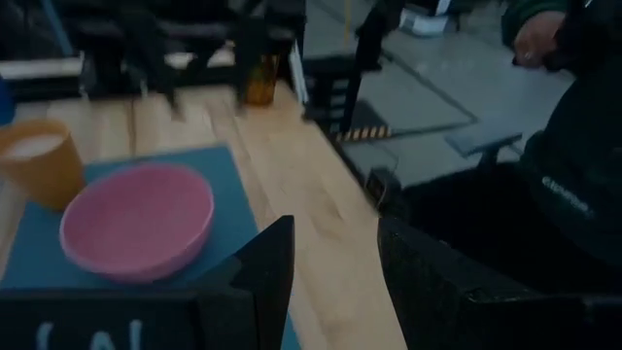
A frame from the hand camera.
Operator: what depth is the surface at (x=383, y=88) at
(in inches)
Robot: approx. 107.8 inches
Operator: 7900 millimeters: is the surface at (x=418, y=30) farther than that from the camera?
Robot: no
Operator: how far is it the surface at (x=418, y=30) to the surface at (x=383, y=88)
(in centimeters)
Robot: approx. 153.5 centimeters
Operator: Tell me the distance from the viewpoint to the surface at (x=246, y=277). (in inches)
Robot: approx. 2.5 inches
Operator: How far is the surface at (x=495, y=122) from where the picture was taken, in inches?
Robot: approx. 39.8 inches
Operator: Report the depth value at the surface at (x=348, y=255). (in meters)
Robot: approx. 0.414 meters
